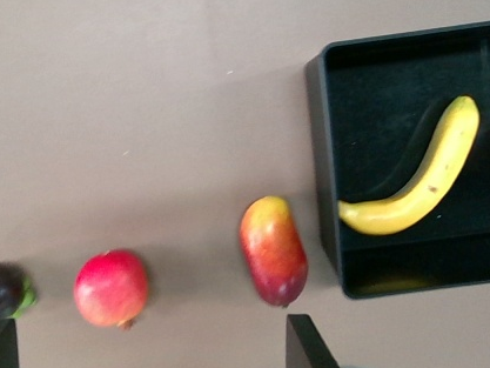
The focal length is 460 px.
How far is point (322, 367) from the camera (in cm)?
11.6
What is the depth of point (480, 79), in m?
0.494
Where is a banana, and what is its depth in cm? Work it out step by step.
Pixel: (393, 214)
Opposite edges: (357, 230), (479, 123)
Apparent size = √((479 − 357)² + (230 − 123)²) = 162 px
Real size ≈ 16.9 cm
Depth = focal length × real size / apparent size = 460 × 16.9 / 162 = 48.0 cm
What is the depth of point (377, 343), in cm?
54.0
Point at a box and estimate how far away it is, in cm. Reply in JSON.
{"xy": [380, 91], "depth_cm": 49.7}
